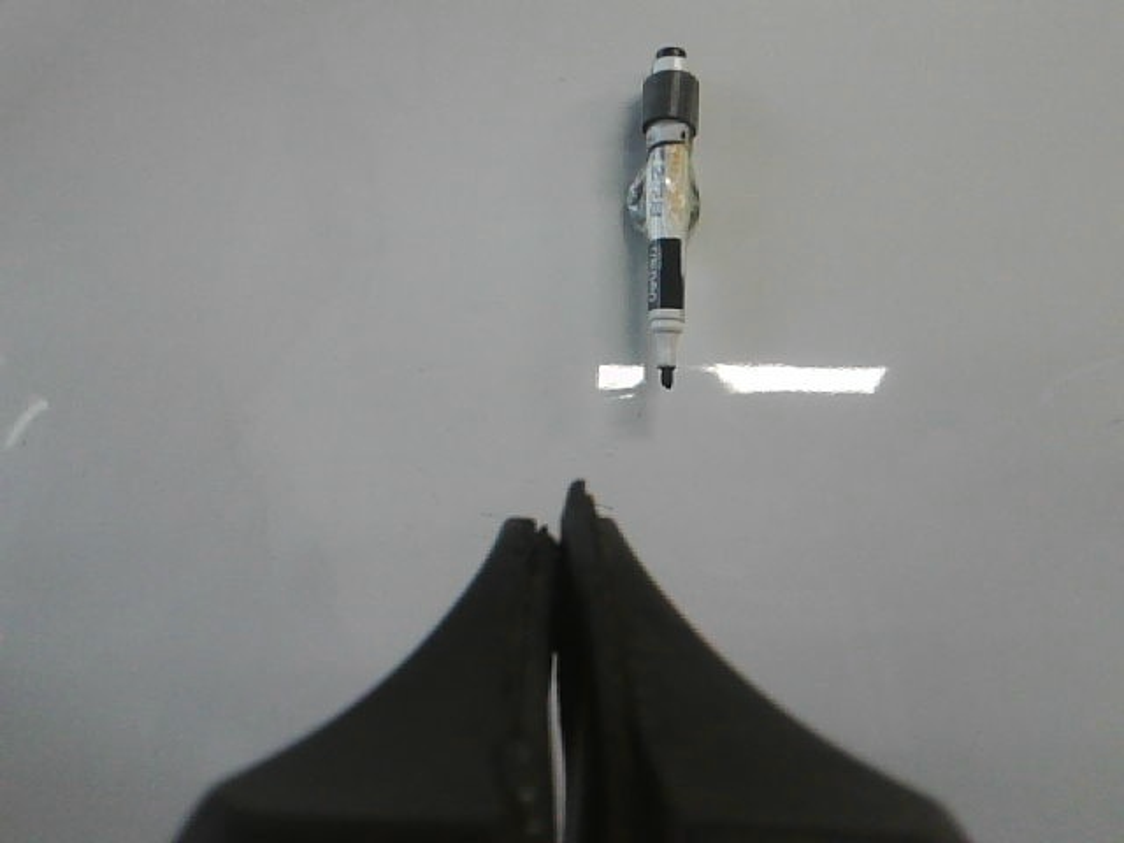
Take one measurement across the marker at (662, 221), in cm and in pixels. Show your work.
Physical span ≈ 13.7 cm
Edge pixels: (662, 48), (662, 385)
Span in the image = 385 − 48 = 337 px
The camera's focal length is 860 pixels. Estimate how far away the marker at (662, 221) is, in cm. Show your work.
Distance = focal length × physical span / span in the image = 860 × 13.7 / 337 = 35.0 cm
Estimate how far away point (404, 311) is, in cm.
36.1
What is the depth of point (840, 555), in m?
0.356
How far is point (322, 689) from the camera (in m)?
0.349
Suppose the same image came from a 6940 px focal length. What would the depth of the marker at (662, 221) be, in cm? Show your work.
Distance = focal length × physical span / span in the image = 6940 × 13.7 / 337 = 282.1 cm
